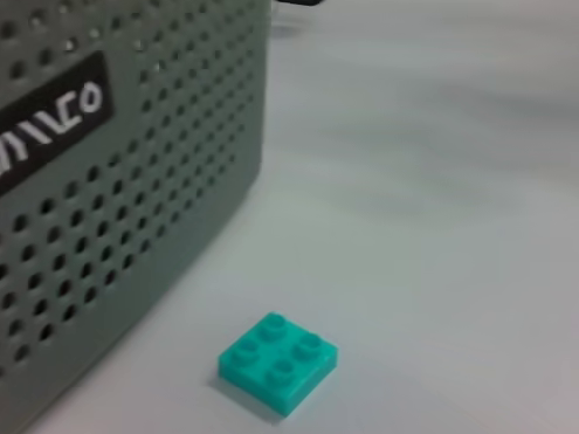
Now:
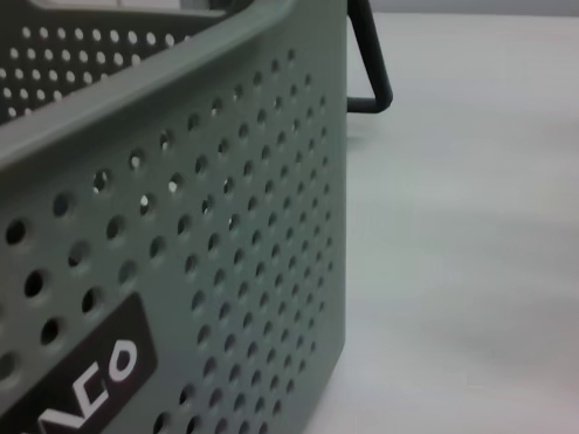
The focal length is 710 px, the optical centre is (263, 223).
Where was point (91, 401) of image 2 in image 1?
[69, 118]
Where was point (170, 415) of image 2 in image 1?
[121, 156]
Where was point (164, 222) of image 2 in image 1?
[121, 6]
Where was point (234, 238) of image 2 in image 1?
[174, 39]
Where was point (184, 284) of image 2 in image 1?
[135, 60]
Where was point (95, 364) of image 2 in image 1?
[71, 92]
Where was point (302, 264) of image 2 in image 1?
[226, 85]
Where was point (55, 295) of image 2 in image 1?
[49, 31]
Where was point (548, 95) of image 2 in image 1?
[462, 6]
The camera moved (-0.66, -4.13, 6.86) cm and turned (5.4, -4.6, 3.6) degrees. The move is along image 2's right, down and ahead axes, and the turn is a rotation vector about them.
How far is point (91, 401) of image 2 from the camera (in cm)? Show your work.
In image 1: (69, 118)
Lens distortion: small
Without the rotation = (69, 118) rotated by (-5.4, 4.6, -3.6) degrees = (127, 197)
Shift in y = 197 − 401 = -204 px
Pixels from centre = 197 − 223 = -26 px
Depth = (focal length × move down − pixels from centre × move ahead) / shift = (710 × (-4.13) − (-26) × 6.86) / (-204) = (-2932.3 − (-178.36)) / (-204) = -2753.94 / (-204) = 13.5 cm
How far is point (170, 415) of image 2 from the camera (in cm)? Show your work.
In image 1: (121, 156)
Lens distortion: small
Without the rotation = (121, 156) rotated by (-5.4, 4.6, -3.6) degrees = (178, 231)
Shift in y = 231 − 415 = -184 px
Pixels from centre = 231 − 223 = 8 px
Depth = (focal length × move down − pixels from centre × move ahead) / shift = (710 × (-4.13) − 8 × 6.86) / (-184) = (-2932.3 − 54.88) / (-184) = -2987.18 / (-184) = 16.2 cm
